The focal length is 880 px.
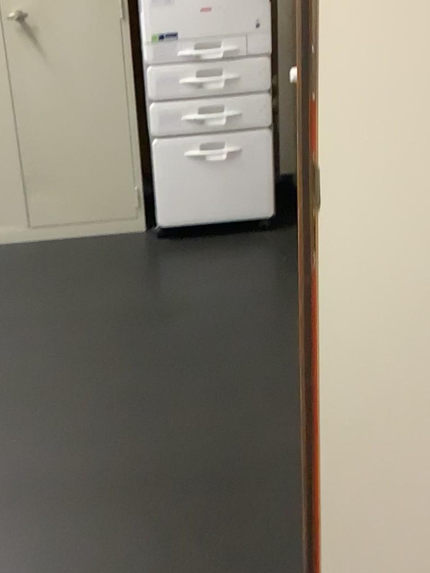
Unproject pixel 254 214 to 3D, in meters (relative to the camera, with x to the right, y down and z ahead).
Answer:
(0.17, -0.31, 3.80)

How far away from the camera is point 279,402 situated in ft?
8.34

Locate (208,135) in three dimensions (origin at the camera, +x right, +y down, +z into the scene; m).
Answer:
(-0.03, -0.61, 3.55)

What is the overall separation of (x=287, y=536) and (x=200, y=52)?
199cm

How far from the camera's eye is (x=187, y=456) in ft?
7.69

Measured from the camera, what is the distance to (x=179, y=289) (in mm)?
3254

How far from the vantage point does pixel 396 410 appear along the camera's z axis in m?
1.22

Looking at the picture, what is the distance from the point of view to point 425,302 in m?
1.16

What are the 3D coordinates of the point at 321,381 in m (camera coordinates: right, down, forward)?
(0.14, 0.12, 1.19)

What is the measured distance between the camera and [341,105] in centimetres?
103

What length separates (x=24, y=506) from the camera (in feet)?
7.13

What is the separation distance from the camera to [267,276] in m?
3.32

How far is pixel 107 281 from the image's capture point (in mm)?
3353
